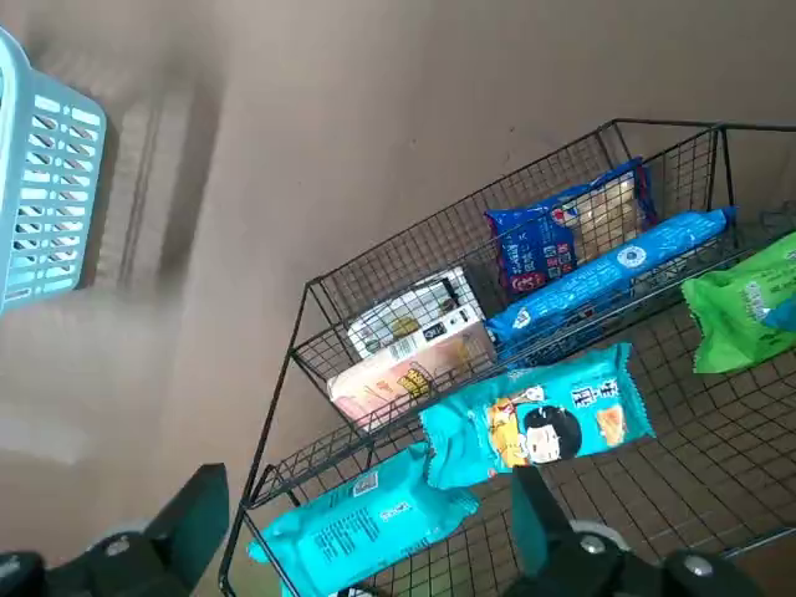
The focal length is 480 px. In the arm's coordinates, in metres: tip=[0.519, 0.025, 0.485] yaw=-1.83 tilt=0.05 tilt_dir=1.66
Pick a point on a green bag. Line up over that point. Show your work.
Green bag: pixel (730, 301)
Going straight down, the gripper lands at: (411, 298)
Gap right in the picture ≈ 0.166 m
Gap up in the picture ≈ 0.042 m
Picture right, in the arm's axes = (cos(yaw), sin(yaw)) = (cos(-1.83), sin(-1.83)) = (-0.256, -0.967)
Picture up, in the arm's axes = (-sin(yaw), cos(yaw)) = (0.967, -0.256)
Move = gap right × picture right + gap up × picture up = 0.166 × (-0.256, -0.967) + 0.042 × (0.967, -0.256) = (-0.002, -0.171) m
New position = tip + move = (0.519, 0.025) + (-0.002, -0.171) = (0.517, -0.146) m
Distance to move = √((-0.002)² + (-0.171)²) = 0.171 m
Lined up already (within 0.02 m)? 0.171 ≥ 0.02, so no
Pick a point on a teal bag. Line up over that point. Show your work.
Teal bag: pixel (386, 515)
Going straight down, the gripper lands at: (411, 298)
Gap right in the picture ≈ -0.004 m
Gap up in the picture ≈ -0.075 m
Picture right, in the arm's axes = (cos(yaw), sin(yaw)) = (cos(-1.83), sin(-1.83)) = (-0.256, -0.967)
Picture up, in the arm's axes = (-sin(yaw), cos(yaw)) = (0.967, -0.256)
Move = gap right × picture right + gap up × picture up = -0.004 × (-0.256, -0.967) + (-0.075) × (0.967, -0.256) = (-0.072, 0.023) m
New position = tip + move = (0.519, 0.025) + (-0.072, 0.023) = (0.447, 0.048) m
Distance to move = √((-0.072)² + 0.023²) = 0.076 m
Lined up already (within 0.02 m)? 0.076 ≥ 0.02, so no
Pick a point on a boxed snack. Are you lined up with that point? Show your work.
Boxed snack: pixel (454, 345)
Going straight down, the gripper lands at: (411, 298)
Gap right in the picture ≈ 0.044 m
Gap up in the picture ≈ -0.024 m
Picture right, in the arm's axes = (cos(yaw), sin(yaw)) = (cos(-1.83), sin(-1.83)) = (-0.256, -0.967)
Picture up, in the arm's axes = (-sin(yaw), cos(yaw)) = (0.967, -0.256)
Move = gap right × picture right + gap up × picture up = 0.044 × (-0.256, -0.967) + (-0.024) × (0.967, -0.256) = (-0.034, -0.036) m
New position = tip + move = (0.519, 0.025) + (-0.034, -0.036) = (0.485, -0.011) m
Distance to move = √((-0.034)² + (-0.036)²) = 0.050 m
Lined up (within 0.02 m)? 0.050 ≥ 0.02, so no
